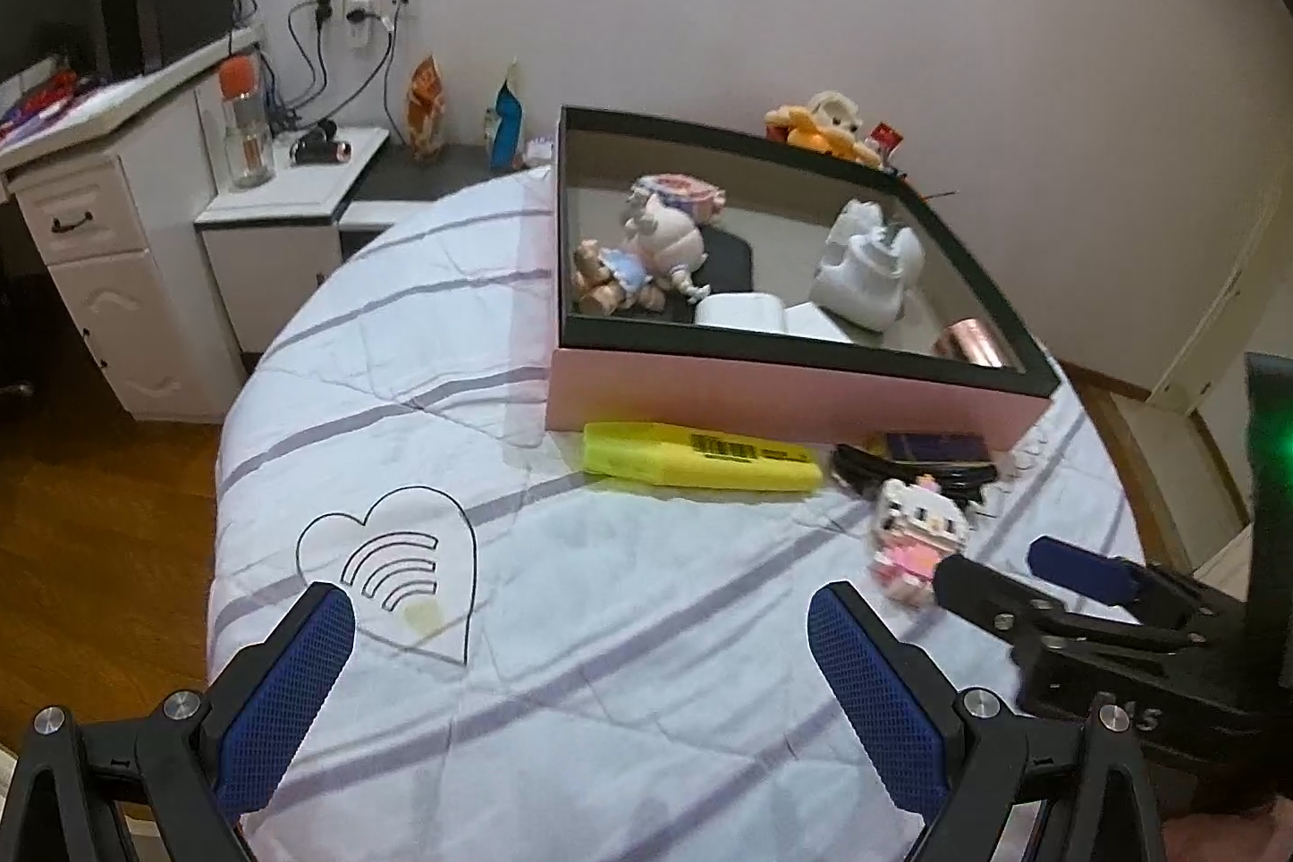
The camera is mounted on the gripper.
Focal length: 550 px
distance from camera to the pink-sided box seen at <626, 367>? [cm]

20

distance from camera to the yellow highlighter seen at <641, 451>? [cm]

21

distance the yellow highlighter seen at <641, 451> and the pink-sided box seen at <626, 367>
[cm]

3

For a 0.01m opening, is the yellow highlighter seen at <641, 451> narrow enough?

nope

